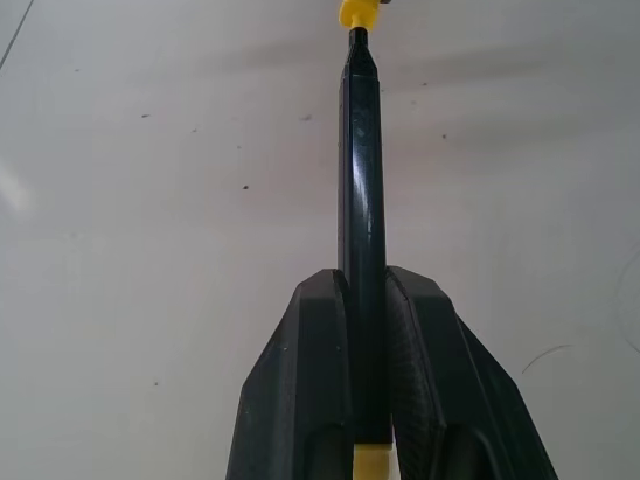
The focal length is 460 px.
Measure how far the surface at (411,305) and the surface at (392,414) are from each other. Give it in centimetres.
Around 2.2 cm
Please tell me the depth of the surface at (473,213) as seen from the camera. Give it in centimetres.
Around 15.6 cm
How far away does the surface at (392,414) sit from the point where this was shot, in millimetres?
Around 83 mm
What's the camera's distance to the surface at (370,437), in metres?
Around 0.084 m
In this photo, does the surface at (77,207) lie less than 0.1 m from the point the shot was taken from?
No
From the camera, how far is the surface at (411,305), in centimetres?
Around 7.6 cm
